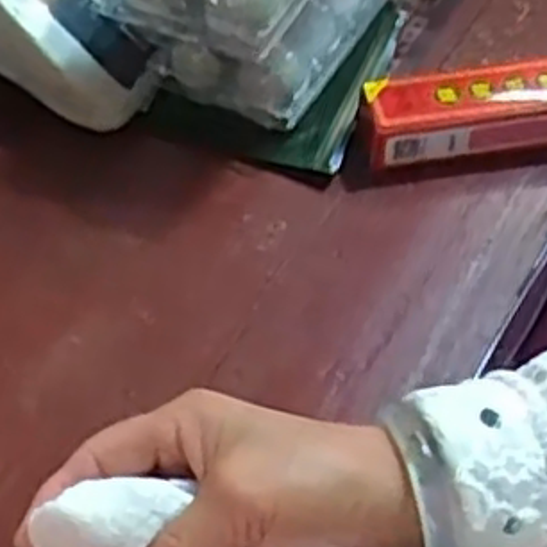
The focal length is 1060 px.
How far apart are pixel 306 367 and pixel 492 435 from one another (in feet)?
0.61

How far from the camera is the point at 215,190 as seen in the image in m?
0.58

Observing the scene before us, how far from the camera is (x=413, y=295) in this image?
0.54 metres

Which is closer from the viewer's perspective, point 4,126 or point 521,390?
point 521,390

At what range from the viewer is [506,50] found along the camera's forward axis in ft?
1.99

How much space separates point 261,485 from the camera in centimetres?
32.9

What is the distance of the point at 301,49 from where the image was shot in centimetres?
57.0

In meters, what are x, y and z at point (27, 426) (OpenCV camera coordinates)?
(-0.117, 0.073, 0.505)

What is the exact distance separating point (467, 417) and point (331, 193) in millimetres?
247

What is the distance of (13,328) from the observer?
53.4 centimetres

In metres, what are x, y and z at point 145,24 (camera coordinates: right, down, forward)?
(-0.063, -0.123, 0.537)

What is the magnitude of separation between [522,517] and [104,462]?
14.2cm

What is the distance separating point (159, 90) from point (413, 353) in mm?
206

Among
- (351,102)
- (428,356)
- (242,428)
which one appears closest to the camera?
(242,428)

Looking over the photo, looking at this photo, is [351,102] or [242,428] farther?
[351,102]

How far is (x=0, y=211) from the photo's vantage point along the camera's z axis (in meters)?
0.58

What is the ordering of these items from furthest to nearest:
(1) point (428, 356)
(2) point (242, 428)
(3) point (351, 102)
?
(3) point (351, 102) > (1) point (428, 356) > (2) point (242, 428)

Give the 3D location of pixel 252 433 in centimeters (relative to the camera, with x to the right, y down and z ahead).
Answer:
(-0.7, 5.3, 34.4)

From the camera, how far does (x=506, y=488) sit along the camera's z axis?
1.127 ft

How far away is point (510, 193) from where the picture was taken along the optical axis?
22.26 inches

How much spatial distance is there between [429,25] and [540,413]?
329mm

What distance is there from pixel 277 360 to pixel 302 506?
19.9 centimetres
